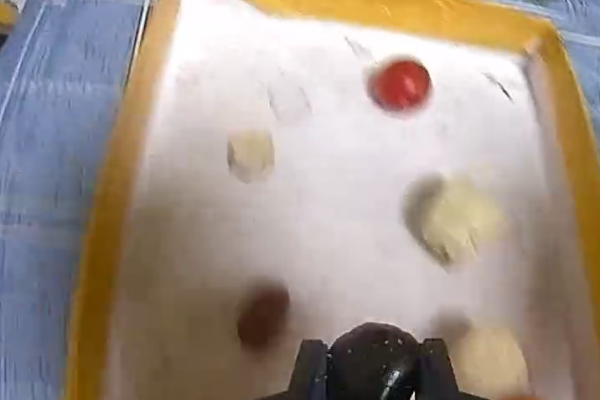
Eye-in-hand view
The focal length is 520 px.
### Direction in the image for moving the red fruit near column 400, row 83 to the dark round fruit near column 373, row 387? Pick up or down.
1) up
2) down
2

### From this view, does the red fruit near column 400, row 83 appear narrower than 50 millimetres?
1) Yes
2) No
1

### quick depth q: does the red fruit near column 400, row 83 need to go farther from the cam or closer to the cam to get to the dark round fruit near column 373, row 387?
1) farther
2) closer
2

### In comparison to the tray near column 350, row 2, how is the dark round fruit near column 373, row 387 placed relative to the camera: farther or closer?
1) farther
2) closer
2

